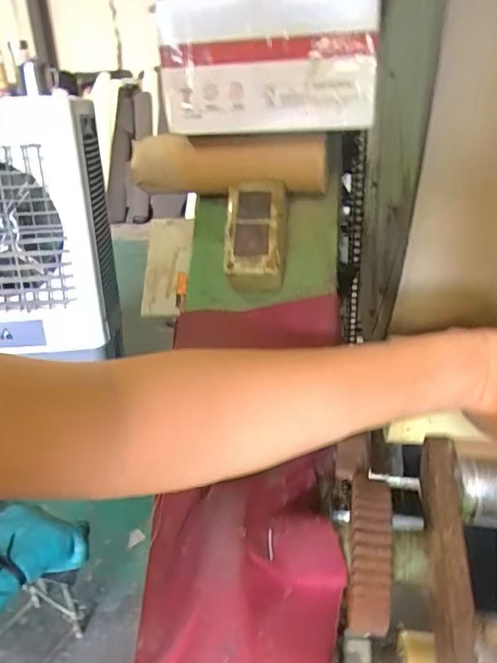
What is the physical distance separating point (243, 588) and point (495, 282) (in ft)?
1.477

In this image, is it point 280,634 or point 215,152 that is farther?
point 215,152

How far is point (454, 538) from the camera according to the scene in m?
0.271

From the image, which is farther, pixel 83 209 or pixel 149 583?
pixel 83 209

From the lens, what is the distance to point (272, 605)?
288 millimetres

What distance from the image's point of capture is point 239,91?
0.359m

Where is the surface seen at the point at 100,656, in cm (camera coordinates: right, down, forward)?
(-44.6, 98.3, 155.5)

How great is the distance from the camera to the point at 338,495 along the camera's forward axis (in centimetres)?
34.3

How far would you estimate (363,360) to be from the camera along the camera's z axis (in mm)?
338

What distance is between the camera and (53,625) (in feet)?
5.309

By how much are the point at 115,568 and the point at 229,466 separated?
5.555ft

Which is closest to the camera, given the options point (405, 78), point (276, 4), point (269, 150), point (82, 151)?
point (276, 4)

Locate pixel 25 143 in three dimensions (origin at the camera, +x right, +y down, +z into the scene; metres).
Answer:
(-0.831, -0.701, 1.920)

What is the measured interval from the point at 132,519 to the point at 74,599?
1.174 feet

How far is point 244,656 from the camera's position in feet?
0.959

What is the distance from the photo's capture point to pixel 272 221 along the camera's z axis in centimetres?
37.0

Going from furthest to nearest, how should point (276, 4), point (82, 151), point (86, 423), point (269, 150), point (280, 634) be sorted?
point (82, 151) → point (269, 150) → point (276, 4) → point (280, 634) → point (86, 423)

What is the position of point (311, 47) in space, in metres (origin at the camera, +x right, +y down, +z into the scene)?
(0.040, -0.182, 0.329)

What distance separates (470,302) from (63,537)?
130.9 centimetres

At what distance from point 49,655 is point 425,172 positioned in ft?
5.751

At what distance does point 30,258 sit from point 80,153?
0.468 m

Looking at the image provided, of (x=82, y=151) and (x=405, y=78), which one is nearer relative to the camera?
(x=405, y=78)

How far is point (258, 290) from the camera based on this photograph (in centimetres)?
39.9
